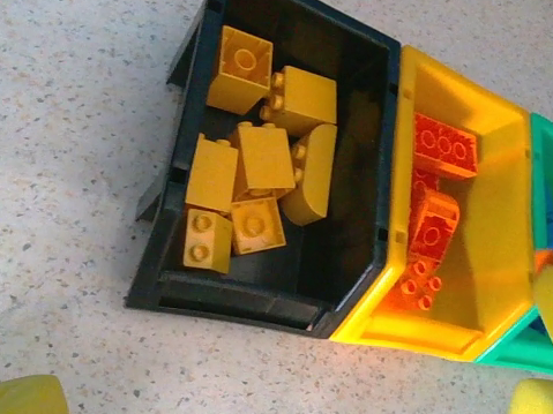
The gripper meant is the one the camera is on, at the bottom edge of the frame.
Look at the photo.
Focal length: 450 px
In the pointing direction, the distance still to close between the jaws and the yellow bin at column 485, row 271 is 8 in.
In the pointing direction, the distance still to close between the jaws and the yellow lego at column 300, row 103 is 9 in.
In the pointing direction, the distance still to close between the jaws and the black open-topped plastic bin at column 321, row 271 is 7 in.
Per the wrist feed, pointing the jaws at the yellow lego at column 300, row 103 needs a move up.
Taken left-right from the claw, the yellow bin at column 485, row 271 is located 5 in to the right.
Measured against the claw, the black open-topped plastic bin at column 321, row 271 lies right.
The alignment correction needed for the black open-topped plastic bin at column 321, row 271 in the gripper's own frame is 1 in to the right and 3 in down.
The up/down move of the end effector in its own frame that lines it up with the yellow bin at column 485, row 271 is 4 in down.
